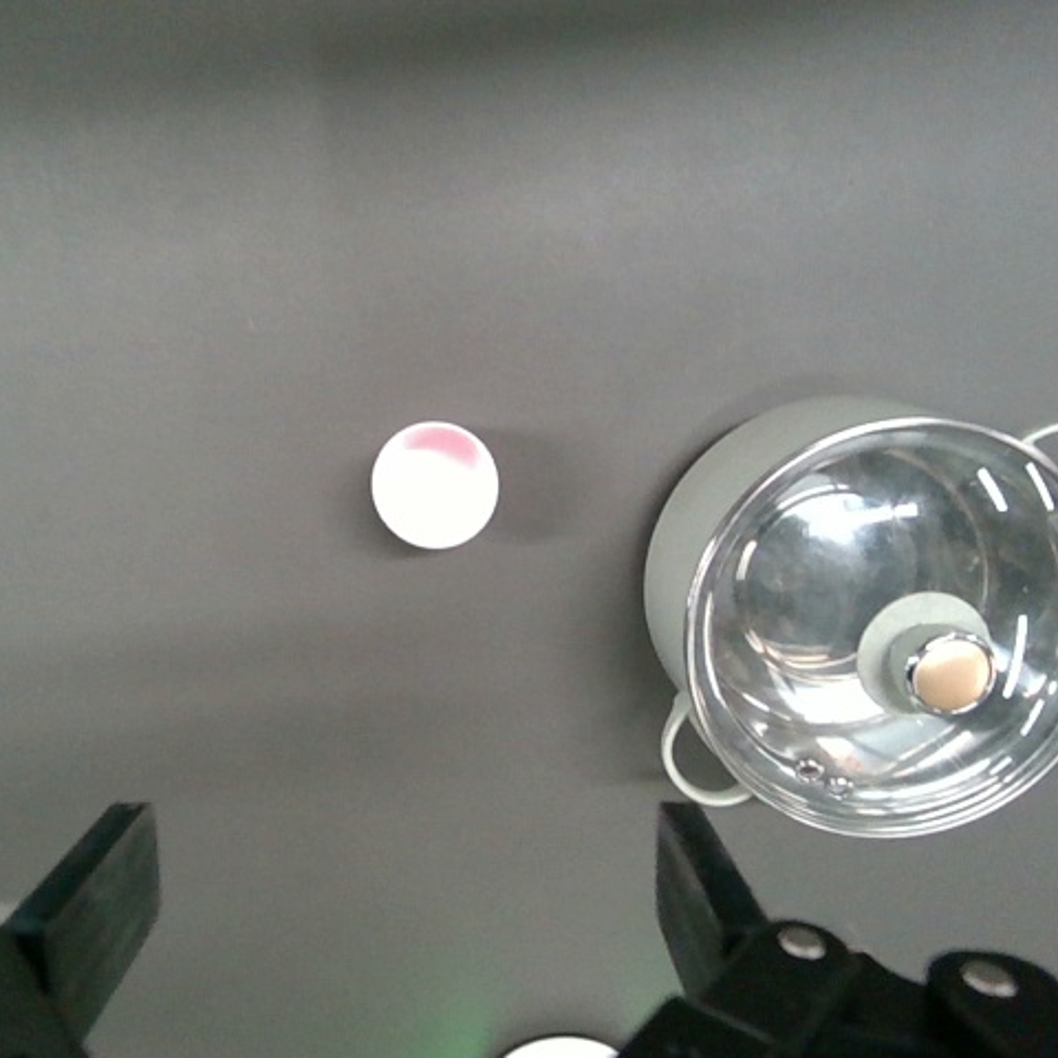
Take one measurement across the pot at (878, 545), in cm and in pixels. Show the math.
Actual size ≈ 24.3 cm
Opposite edges: (856, 834), (903, 405)
Apparent size = sqrt((903 - 856)^2 + (834 - 405)^2) = 432 px
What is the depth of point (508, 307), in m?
0.57
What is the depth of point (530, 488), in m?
0.60
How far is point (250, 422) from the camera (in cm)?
59.2
